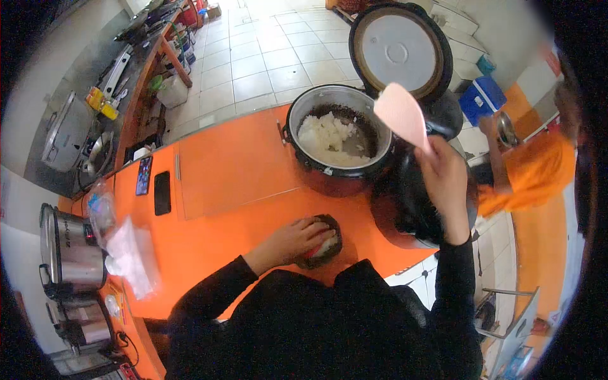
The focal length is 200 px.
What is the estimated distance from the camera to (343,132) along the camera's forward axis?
0.521m

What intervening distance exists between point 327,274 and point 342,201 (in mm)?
192

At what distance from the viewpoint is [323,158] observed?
521 mm

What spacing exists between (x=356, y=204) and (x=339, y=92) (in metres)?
0.299

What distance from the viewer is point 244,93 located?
1731 millimetres

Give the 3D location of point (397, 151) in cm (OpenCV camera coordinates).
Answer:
(24.5, -8.8, 39.7)

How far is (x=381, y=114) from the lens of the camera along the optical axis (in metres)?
0.268

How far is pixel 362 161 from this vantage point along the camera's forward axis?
1.534ft

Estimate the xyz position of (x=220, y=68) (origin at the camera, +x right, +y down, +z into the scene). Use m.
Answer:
(-0.857, -1.438, 1.893)

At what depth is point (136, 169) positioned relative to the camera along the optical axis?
651 millimetres

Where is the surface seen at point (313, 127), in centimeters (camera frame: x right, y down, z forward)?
(5.9, -16.9, 51.9)

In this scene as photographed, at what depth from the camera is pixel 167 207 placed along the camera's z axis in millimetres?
598

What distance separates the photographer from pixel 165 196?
0.612m

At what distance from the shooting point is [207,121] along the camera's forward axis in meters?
0.714

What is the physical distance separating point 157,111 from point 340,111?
1975mm
